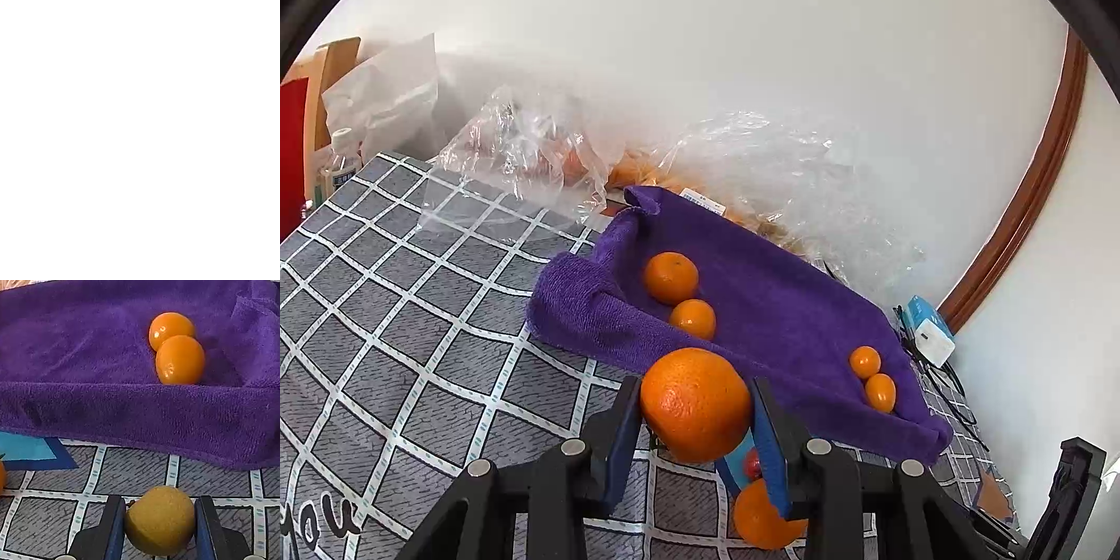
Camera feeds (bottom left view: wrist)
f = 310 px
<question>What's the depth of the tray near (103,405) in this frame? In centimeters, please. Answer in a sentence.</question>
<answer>Its depth is about 16.3 cm.</answer>
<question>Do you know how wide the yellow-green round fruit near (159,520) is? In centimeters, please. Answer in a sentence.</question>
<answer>It measures about 2.7 cm.</answer>
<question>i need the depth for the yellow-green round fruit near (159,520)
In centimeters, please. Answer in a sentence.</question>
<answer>It's about 10.5 cm away.</answer>
